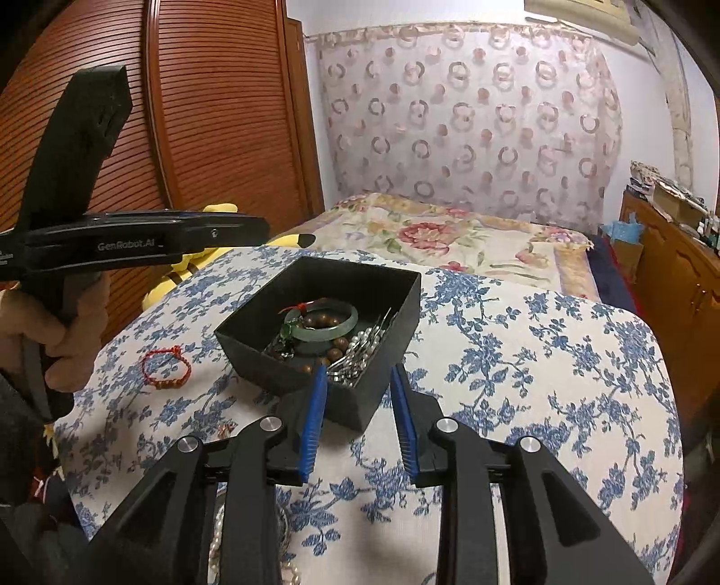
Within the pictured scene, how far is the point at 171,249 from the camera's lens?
0.098m

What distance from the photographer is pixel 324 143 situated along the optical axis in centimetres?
205.9

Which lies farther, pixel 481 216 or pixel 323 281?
pixel 481 216

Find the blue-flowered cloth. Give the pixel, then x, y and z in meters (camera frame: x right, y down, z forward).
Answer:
(518, 360), at (0.139, 0.050, 0.210)

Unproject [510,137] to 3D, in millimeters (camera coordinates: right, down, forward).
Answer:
(1047, -1154, 1452)

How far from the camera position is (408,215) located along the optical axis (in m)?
1.320

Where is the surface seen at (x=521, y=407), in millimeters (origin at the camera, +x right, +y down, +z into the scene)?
(124, 79, 174)

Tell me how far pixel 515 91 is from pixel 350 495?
2173mm

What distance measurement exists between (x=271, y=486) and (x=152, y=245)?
100 mm

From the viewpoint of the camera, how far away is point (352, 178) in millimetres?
2186

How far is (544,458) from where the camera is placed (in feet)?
0.182

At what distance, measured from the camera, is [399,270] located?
0.783 feet

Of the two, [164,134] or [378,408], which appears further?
[164,134]

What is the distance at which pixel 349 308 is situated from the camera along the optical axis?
0.276 m

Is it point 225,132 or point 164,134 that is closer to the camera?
point 164,134

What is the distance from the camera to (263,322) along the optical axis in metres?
0.248

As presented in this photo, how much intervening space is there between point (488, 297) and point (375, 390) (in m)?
0.179

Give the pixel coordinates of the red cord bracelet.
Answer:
[166,369]

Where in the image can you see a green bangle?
[333,332]

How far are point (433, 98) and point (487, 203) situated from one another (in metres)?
0.882
